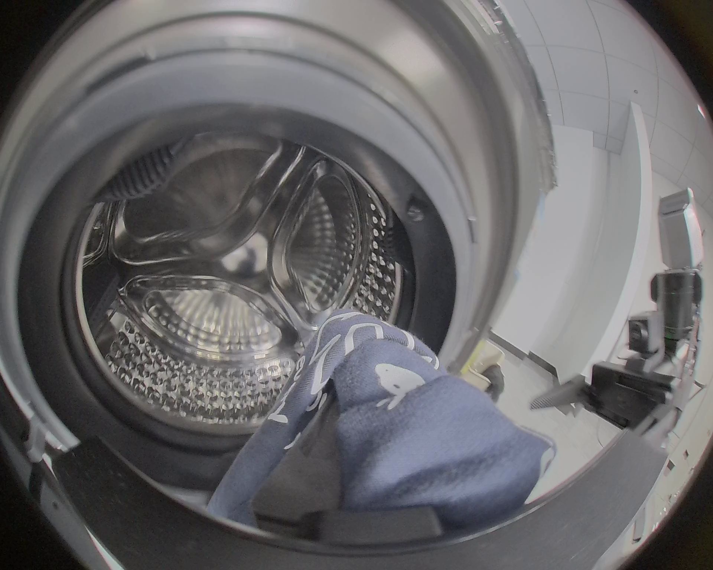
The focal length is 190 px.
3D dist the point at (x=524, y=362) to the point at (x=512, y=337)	33.5 cm.
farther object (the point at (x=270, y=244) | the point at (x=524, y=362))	The point at (x=524, y=362).
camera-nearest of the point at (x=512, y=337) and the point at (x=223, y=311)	The point at (x=223, y=311).
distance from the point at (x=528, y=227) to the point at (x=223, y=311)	49.3 cm.
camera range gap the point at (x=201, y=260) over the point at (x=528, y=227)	10.6 cm.
